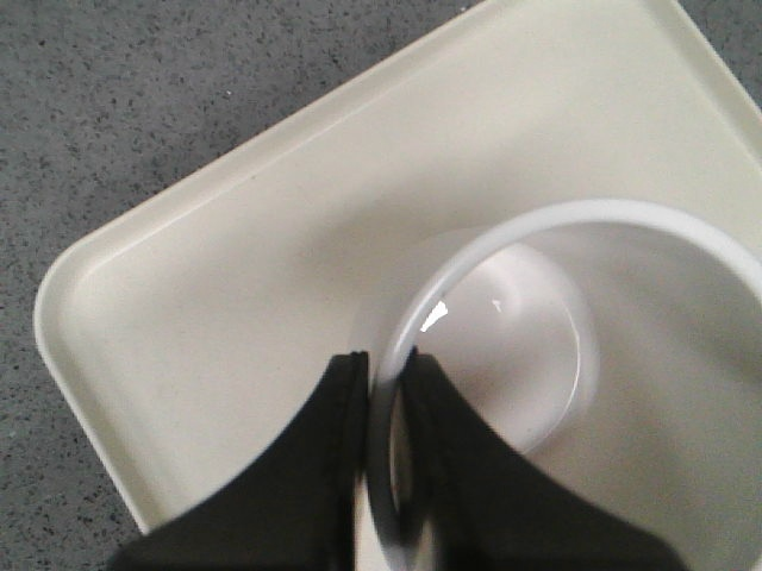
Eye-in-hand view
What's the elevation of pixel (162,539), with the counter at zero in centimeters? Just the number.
18.4
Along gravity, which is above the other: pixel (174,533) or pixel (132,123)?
pixel (174,533)
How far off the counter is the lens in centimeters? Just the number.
24.8
